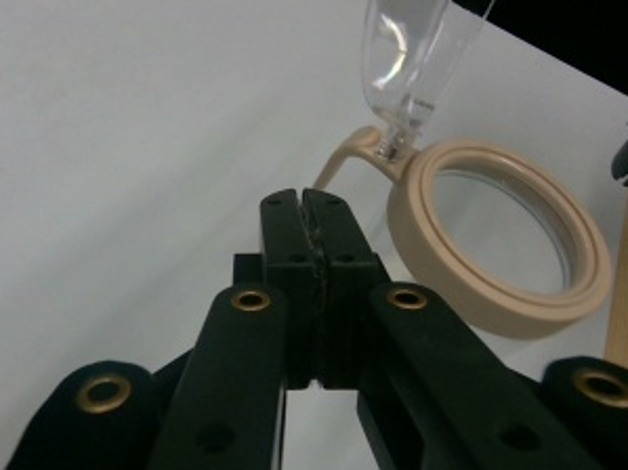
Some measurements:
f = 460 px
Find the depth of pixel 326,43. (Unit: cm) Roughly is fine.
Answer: 38 centimetres
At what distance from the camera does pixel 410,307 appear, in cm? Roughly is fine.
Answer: 8 centimetres
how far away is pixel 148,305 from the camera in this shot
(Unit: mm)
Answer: 202 millimetres
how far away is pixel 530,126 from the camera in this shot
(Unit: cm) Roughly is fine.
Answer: 41 centimetres
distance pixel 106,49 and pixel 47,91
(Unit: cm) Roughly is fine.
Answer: 6 centimetres
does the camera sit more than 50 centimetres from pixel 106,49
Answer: no
